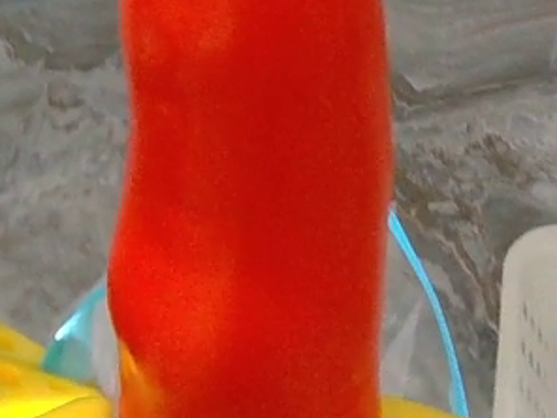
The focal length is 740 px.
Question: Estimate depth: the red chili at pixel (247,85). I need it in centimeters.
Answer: 5.6 centimeters.

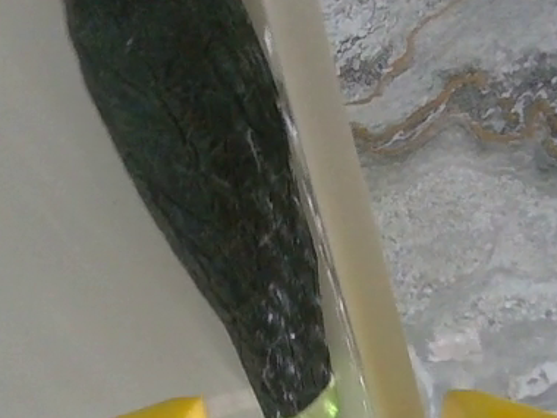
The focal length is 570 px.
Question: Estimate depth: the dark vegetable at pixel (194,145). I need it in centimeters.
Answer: 12.1 centimeters.

